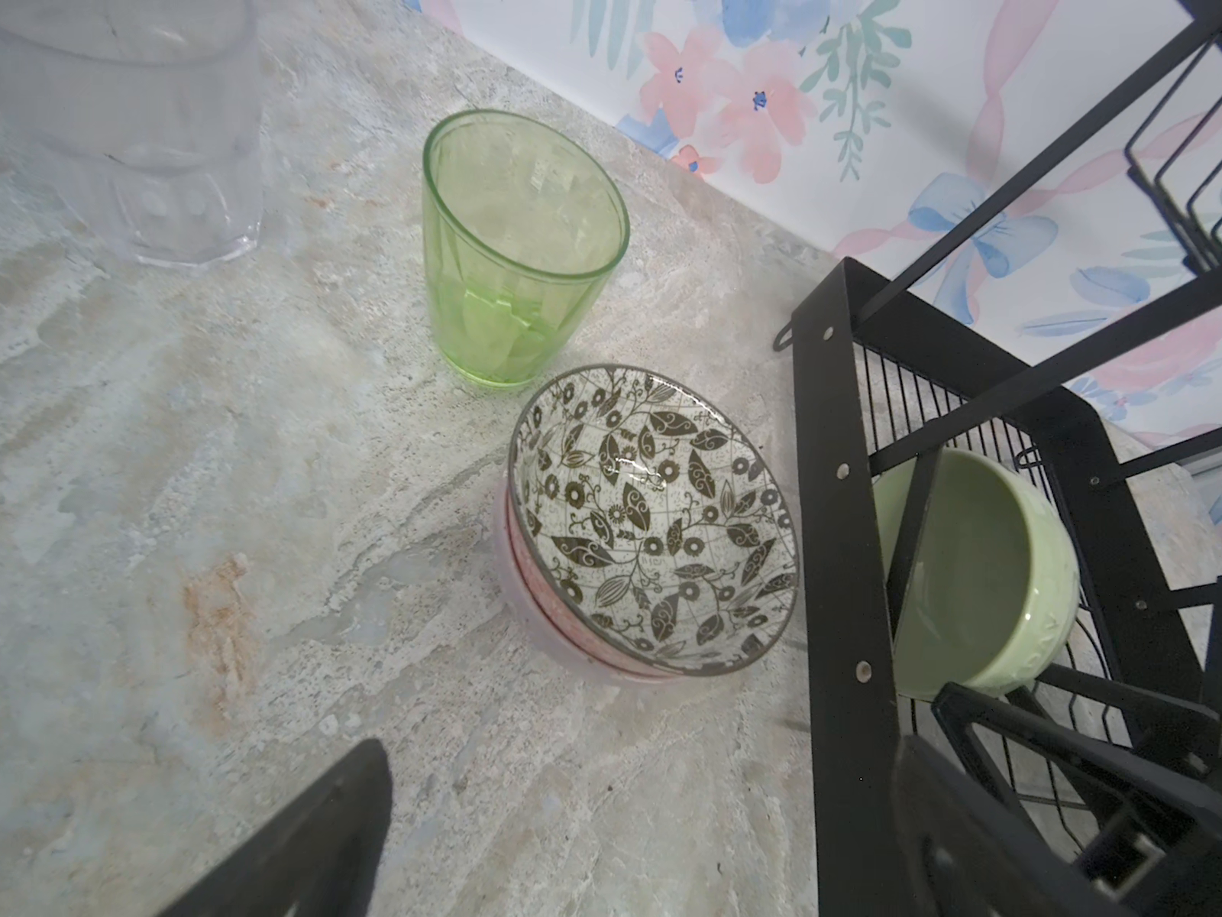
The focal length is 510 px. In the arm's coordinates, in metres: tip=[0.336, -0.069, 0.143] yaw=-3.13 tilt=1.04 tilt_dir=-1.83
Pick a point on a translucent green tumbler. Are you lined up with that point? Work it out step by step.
Translucent green tumbler: pixel (540, 176)
Where the gripper would land if it went straight down: (495, 778)
Error right in the image ≈ -0.024 m (as if seen from straight overhead; perspective puts the point's pixel right of the landing spot)
Error up in the image ≈ 0.225 m
Image right, in the arm's axes = (cos(yaw), sin(yaw)) = (cos(-3.13), sin(-3.13)) = (-1.000, -0.012)
Image up, in the arm's axes = (-sin(yaw), cos(yaw)) = (0.012, -1.000)
Move = error right × image right + error up × image up = -0.024 × (-1.000, -0.012) + 0.225 × (0.012, -1.000) = (0.027, -0.225) m
Goal = tip + move = (0.336, -0.069) + (0.027, -0.225) = (0.363, -0.294) m
Length of the move = √(0.027² + (-0.225)²) = 0.227 m
Lined up (within 0.02 m)? 0.227 ≥ 0.02, so no
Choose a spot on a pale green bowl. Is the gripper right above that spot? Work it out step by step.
Pale green bowl: pixel (987, 616)
Where the gripper would land if it went straight down: (495, 778)
Error right in the image ≈ 0.184 m
Error up in the image ≈ 0.054 m
Image right, in the arm's axes = (cos(yaw), sin(yaw)) = (cos(-3.13), sin(-3.13)) = (-1.000, -0.012)
Image up, in the arm's axes = (-sin(yaw), cos(yaw)) = (0.012, -1.000)
Move = error right × image right + error up × image up = 0.184 × (-1.000, -0.012) + 0.054 × (0.012, -1.000) = (-0.183, -0.056) m
Goal = tip + move = (0.336, -0.069) + (-0.183, -0.056) = (0.153, -0.125) m
Length of the move = √((-0.183)² + (-0.056)²) = 0.191 m
Lined up (within 0.02 m)? 0.191 ≥ 0.02, so no
